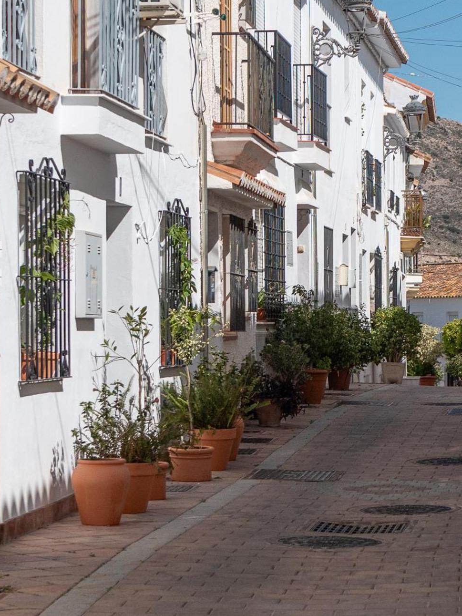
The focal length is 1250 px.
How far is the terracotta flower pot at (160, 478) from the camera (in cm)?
1200.0
